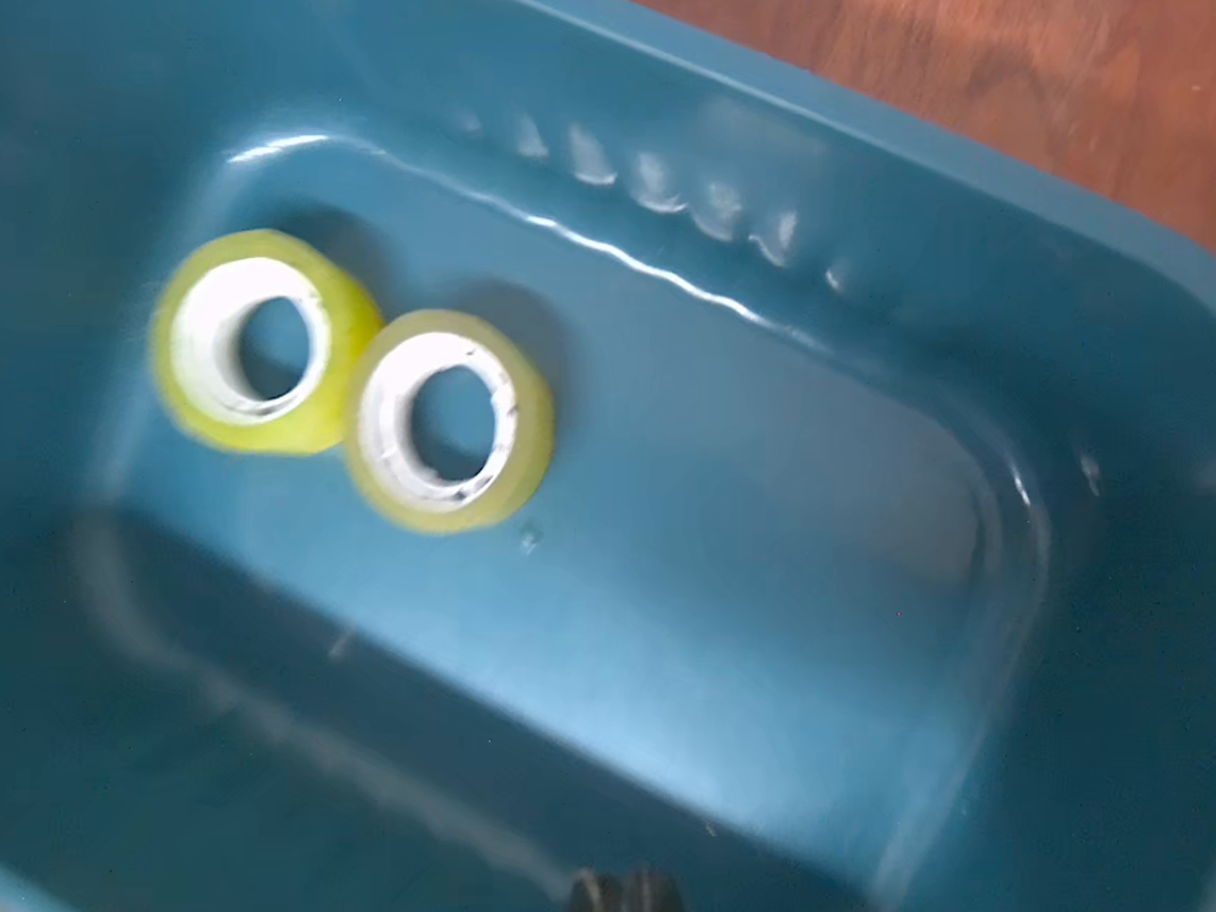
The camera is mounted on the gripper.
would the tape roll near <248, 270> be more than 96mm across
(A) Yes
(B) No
B

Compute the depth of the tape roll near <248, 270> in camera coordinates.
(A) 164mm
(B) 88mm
A

